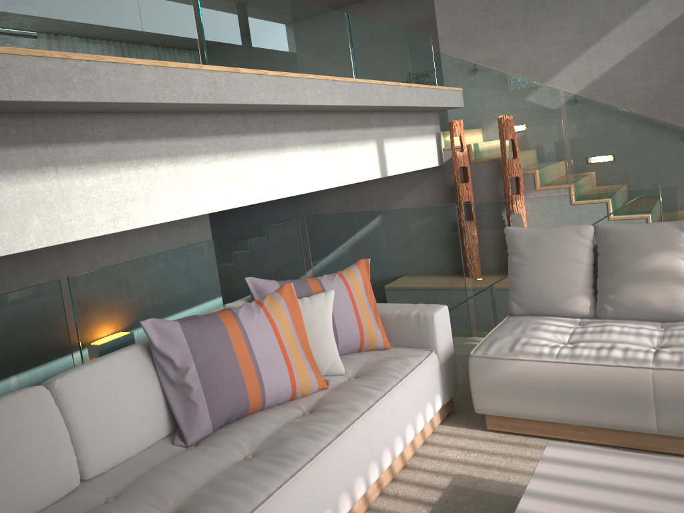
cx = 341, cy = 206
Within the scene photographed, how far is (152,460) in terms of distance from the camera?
219 centimetres

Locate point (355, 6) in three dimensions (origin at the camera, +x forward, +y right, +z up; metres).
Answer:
(11.20, 0.25, 3.81)

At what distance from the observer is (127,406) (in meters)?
2.26

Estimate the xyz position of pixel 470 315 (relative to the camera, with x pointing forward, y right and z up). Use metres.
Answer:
(5.87, 1.28, -1.08)

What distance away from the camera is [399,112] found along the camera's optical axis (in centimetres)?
552

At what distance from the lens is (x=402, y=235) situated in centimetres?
447

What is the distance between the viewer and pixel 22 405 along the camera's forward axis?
198cm

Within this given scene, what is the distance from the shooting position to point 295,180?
160 inches

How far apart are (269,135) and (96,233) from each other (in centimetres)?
144

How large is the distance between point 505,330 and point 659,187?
4.94 ft

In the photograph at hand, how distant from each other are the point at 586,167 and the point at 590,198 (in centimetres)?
215

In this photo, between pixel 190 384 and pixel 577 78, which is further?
pixel 577 78

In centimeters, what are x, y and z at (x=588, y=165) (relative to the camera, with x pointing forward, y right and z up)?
(570, 238, 40)

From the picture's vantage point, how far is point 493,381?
2.76 metres

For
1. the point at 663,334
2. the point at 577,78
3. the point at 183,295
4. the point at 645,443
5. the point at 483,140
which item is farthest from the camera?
the point at 577,78

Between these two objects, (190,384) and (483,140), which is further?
(483,140)

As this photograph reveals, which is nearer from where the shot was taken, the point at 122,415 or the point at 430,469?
the point at 122,415

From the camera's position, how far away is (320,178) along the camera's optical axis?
14.2 feet

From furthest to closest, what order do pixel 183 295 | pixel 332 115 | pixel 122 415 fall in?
pixel 332 115 > pixel 183 295 > pixel 122 415

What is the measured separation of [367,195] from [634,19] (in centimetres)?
352

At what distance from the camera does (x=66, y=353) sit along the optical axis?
311cm

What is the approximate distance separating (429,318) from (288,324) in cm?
77

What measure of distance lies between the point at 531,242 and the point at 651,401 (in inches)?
42.6
